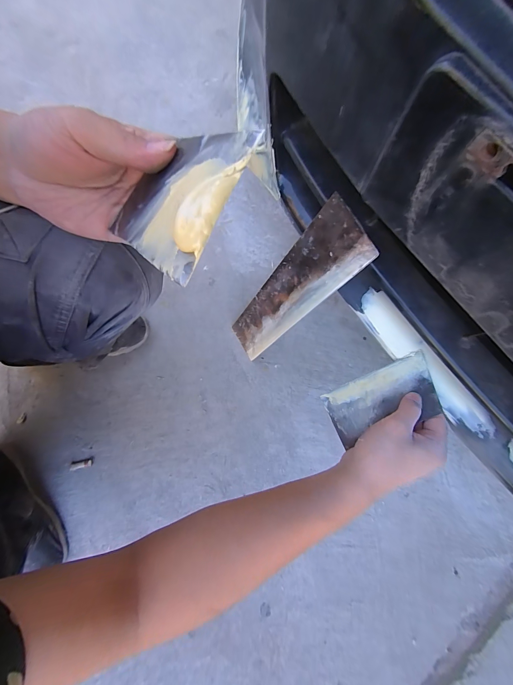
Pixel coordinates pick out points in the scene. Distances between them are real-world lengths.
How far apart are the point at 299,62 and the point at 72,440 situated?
67.8cm

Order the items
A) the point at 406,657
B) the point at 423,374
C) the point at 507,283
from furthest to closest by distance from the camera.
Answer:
the point at 406,657 → the point at 423,374 → the point at 507,283

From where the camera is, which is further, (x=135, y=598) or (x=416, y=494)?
(x=416, y=494)

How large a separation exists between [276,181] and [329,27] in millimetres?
195

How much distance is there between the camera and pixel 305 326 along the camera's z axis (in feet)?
2.070

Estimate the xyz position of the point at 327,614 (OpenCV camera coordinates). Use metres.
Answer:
(0.128, 0.491, 0.502)

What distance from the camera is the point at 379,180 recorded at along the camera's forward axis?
228 mm

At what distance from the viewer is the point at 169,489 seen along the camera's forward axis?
54.0 centimetres

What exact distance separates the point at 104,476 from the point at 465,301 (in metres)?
0.643

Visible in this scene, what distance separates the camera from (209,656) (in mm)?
478

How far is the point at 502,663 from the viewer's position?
19.24 inches

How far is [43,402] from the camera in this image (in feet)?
1.885

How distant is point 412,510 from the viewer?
1.794 feet

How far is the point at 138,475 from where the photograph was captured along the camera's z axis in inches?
21.58

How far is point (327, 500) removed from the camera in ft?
0.894

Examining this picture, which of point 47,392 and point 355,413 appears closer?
point 355,413

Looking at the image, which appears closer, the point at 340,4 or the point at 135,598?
the point at 340,4

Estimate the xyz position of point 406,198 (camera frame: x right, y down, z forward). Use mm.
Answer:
(116, -112, 216)

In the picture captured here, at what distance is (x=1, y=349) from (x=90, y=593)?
0.775ft

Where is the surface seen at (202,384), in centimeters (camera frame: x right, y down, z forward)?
(-11.6, 9.0, 59.3)

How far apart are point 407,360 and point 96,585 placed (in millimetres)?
389

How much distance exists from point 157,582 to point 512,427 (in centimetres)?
36.8

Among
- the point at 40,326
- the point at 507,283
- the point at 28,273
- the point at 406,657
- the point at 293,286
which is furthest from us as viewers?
the point at 406,657
